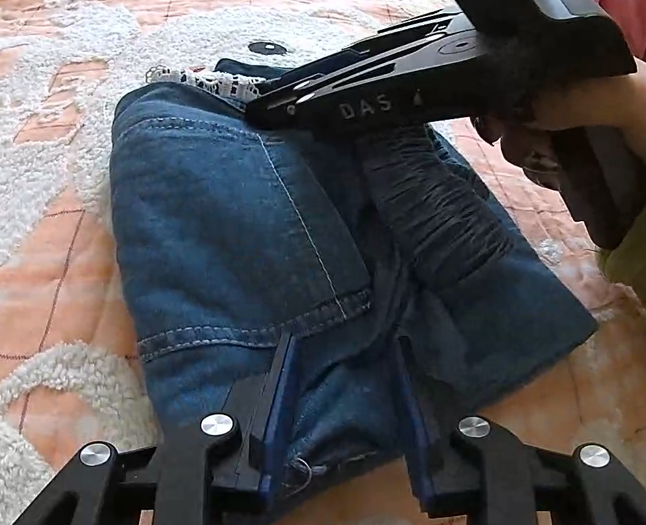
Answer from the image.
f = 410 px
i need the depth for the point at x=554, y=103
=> approx. 11 centimetres
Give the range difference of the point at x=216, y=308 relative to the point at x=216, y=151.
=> approx. -3 centimetres
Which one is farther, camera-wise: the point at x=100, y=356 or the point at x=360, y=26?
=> the point at x=360, y=26
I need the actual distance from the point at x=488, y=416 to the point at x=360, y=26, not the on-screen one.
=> approx. 37 centimetres
